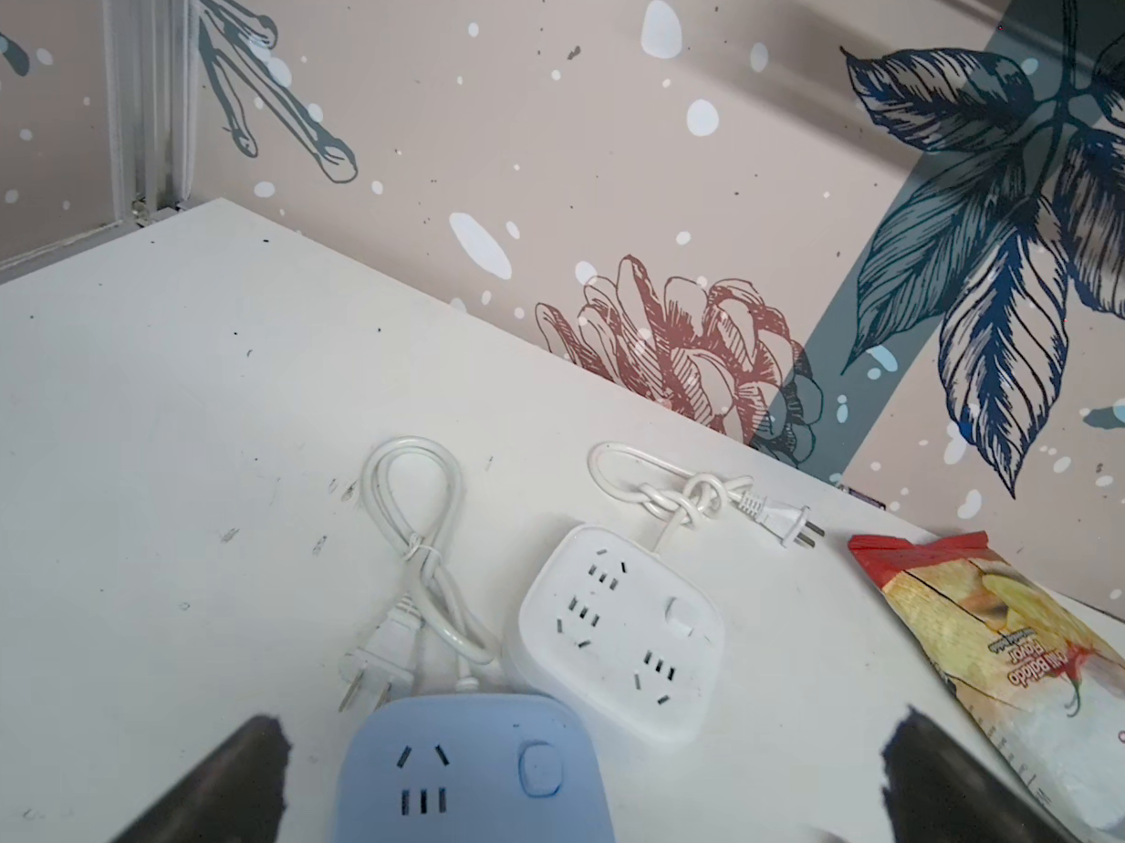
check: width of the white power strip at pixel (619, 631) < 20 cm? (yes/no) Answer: yes
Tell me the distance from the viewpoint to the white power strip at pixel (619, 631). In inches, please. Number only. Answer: 11.6
